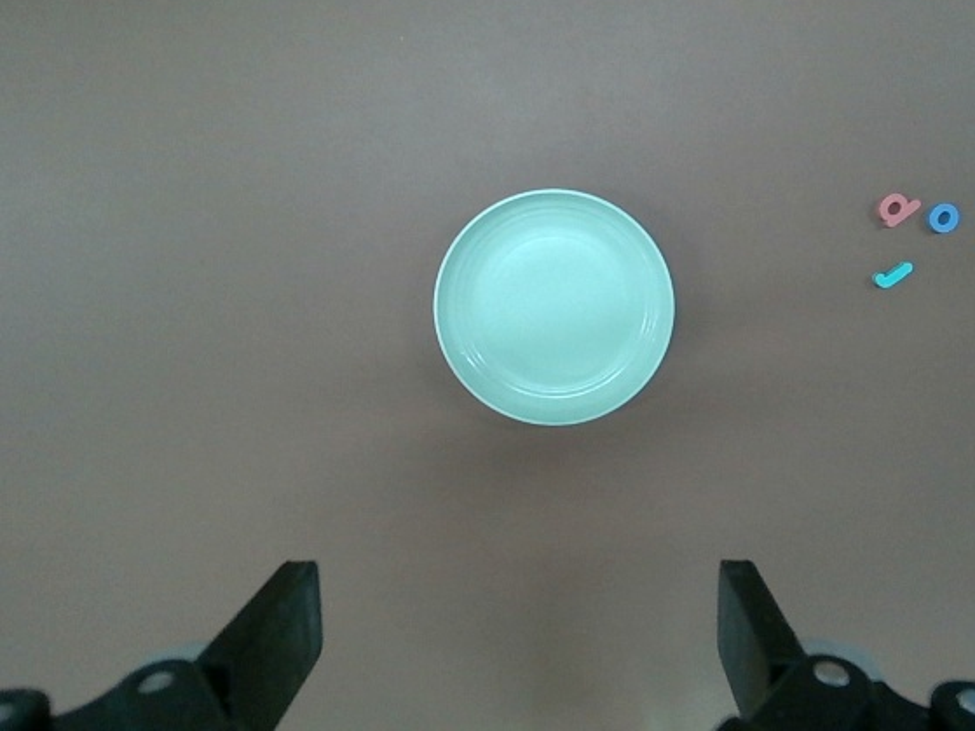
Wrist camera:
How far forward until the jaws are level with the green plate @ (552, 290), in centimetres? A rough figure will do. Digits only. 42
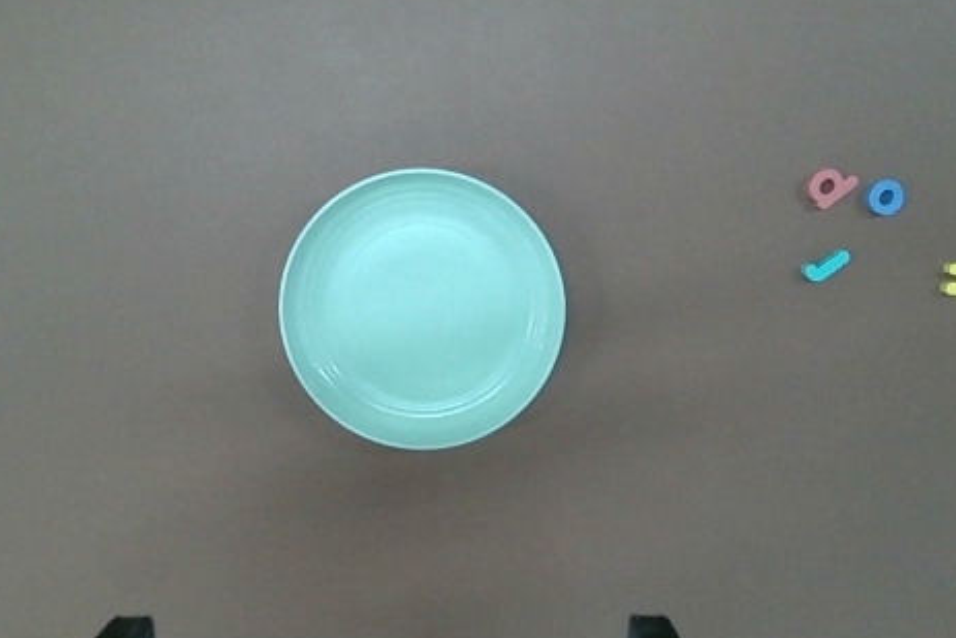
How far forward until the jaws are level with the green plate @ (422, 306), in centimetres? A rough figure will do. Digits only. 41
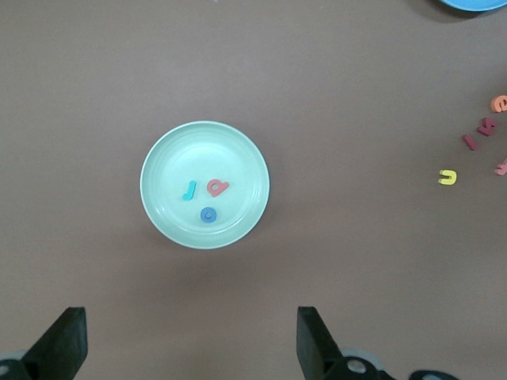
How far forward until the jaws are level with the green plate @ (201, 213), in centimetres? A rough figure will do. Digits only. 40
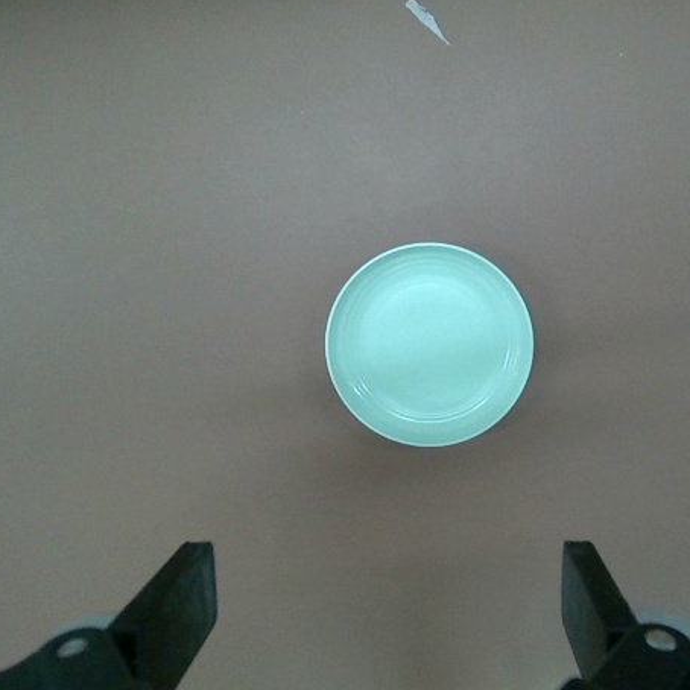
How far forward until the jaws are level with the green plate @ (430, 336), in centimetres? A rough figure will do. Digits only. 42
